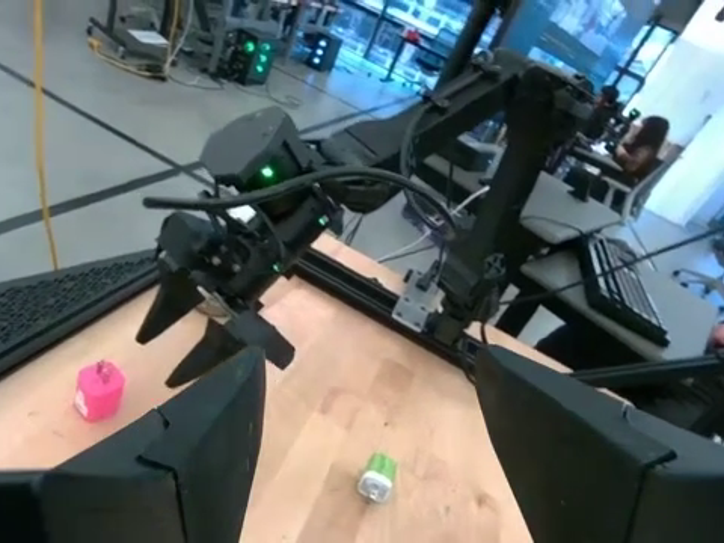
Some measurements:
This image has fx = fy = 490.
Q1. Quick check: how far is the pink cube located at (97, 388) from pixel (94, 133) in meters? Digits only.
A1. 2.82

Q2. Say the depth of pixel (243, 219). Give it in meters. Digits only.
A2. 0.41

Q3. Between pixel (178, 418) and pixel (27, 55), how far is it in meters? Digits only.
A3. 4.08

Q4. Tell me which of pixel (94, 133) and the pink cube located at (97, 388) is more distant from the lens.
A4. pixel (94, 133)

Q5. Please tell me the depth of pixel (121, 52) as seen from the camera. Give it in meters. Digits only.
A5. 3.87

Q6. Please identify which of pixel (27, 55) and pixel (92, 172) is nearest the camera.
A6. pixel (92, 172)

